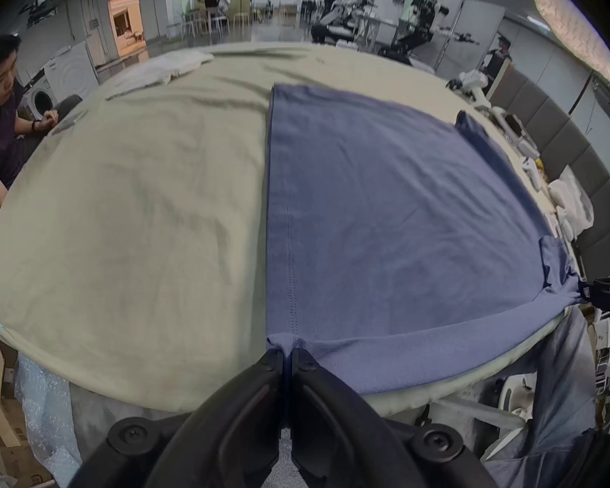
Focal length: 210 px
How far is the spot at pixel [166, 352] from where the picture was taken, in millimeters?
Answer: It's about 122 millimeters away.
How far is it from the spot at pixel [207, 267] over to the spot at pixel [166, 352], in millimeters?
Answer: Around 75 millimeters.
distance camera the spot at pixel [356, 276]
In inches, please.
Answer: Estimated at 6.7 inches.
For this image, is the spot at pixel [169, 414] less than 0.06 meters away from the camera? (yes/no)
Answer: No.
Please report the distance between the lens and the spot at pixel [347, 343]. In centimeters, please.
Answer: 14.3 centimeters from the camera.
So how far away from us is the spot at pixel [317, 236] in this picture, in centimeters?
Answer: About 18.2 centimeters.
